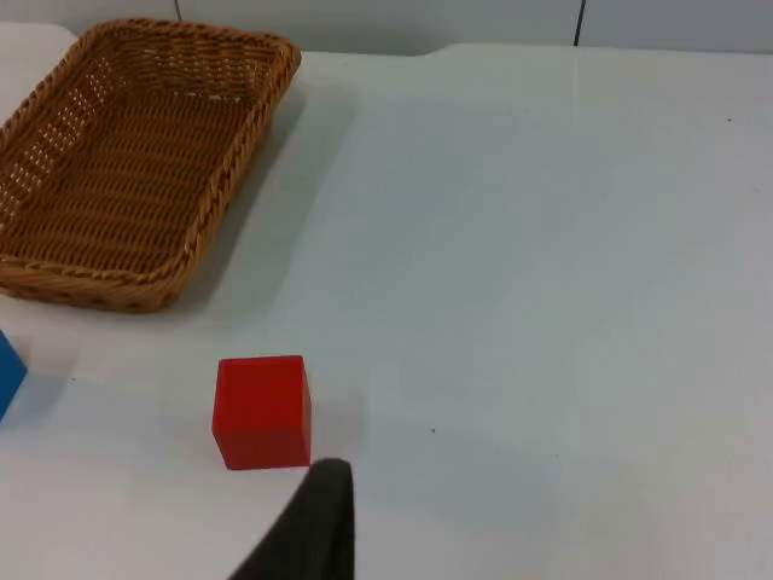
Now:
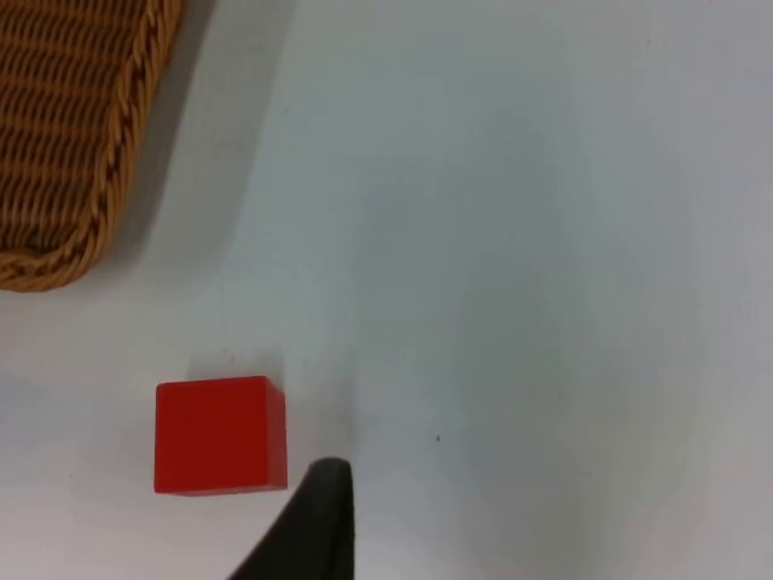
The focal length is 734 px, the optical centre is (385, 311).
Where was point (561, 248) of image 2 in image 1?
[527, 307]
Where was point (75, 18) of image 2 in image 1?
[175, 161]
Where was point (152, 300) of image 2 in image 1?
[212, 335]
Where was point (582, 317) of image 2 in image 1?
[545, 351]
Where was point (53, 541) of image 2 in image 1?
[111, 503]
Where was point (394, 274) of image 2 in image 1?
[400, 321]
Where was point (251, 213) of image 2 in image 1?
[292, 281]
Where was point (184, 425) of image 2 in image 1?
[239, 385]
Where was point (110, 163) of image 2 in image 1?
[200, 223]
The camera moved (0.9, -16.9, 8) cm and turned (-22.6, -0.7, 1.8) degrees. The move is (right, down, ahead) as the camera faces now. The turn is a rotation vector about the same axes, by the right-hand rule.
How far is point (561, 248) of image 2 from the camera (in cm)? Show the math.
Same point in image 1: (527, 307)
Lens distortion: small
With the camera's turn undone = (527, 307) rotated by (22.6, 0.7, -1.8) degrees = (544, -5)
Disparity in y = -5 - 248 = -253 px
Pixels from centre = -5 - 311 = -316 px
Depth = (focal length * move down - pixels from centre * move ahead) / disparity = (734 * (-16.9) - (-316) * 8) / (-253) = (-12404.6 - (-2528)) / (-253) = -9876.6 / (-253) = 39.0 cm
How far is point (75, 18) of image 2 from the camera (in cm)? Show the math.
Same point in image 1: (175, 161)
Lens distortion: small
With the camera's turn undone = (175, 161) rotated by (22.6, 0.7, -1.8) degrees = (137, -177)
Disparity in y = -177 - 18 = -195 px
Pixels from centre = -177 - 311 = -488 px
Depth = (focal length * move down - pixels from centre * move ahead) / disparity = (734 * (-16.9) - (-488) * 8) / (-195) = (-12404.6 - (-3904)) / (-195) = -8500.6 / (-195) = 43.6 cm
